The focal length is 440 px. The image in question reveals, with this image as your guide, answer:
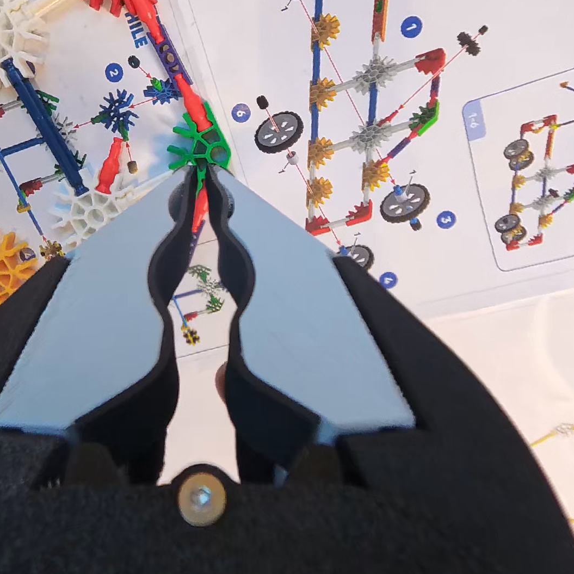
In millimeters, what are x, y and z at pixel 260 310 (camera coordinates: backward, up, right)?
(-84, -3, -6)

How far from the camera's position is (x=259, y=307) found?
8.5 cm

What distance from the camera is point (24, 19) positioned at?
12.7 centimetres

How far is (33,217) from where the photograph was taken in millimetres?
160

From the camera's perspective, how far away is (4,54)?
132 millimetres

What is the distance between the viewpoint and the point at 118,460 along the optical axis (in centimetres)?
7.4

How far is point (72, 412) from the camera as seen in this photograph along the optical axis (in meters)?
0.064

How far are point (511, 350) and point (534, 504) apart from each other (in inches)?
5.71

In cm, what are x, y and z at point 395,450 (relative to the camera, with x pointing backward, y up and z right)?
(-6.9, -2.1, 1.3)

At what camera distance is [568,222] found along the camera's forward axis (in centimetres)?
18.2

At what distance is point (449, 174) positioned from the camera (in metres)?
0.171

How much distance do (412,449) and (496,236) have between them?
135 millimetres

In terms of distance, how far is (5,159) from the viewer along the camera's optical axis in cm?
14.9

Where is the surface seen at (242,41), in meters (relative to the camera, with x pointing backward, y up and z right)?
(-0.143, 0.088, -0.016)
